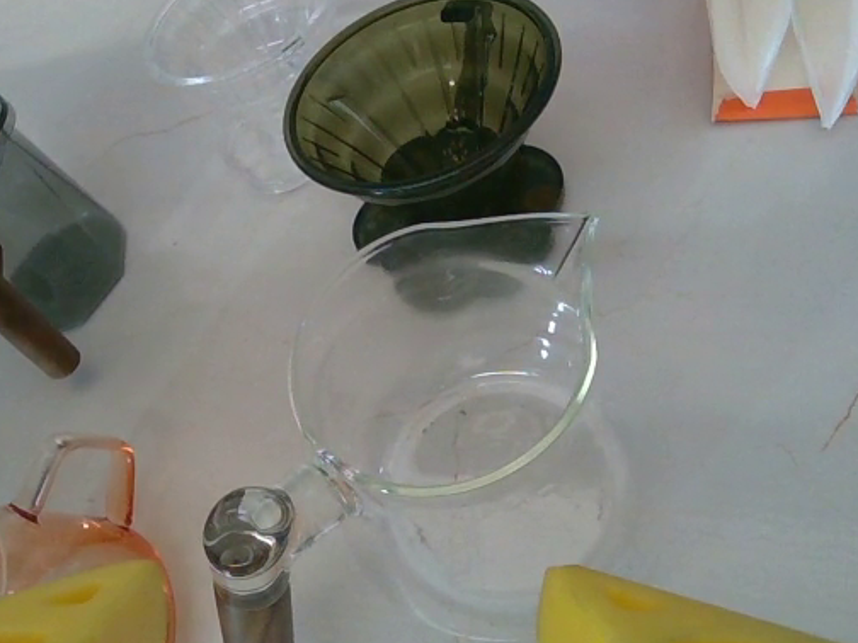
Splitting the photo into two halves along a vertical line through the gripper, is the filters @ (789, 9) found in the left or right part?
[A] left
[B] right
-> B
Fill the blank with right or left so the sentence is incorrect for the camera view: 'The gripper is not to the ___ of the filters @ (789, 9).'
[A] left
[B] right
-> A
